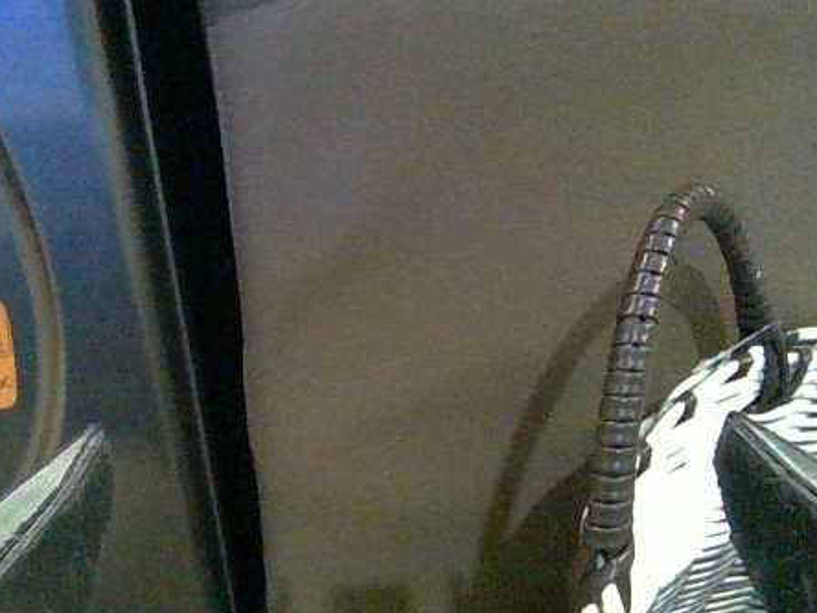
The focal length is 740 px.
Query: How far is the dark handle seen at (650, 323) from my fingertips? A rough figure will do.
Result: The dark handle seen at (650, 323) is 12 cm away.
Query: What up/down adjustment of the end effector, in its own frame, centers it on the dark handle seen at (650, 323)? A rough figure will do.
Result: In the end effector's frame, the vertical correction needed to align with the dark handle seen at (650, 323) is 4 cm down.
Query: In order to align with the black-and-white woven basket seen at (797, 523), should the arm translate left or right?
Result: From what I can see, right.
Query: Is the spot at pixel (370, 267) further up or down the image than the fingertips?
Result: In the image, the spot at pixel (370, 267) appears further up.
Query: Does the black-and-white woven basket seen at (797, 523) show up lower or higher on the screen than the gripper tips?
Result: In the image, the black-and-white woven basket seen at (797, 523) appears lower than the gripper tips.
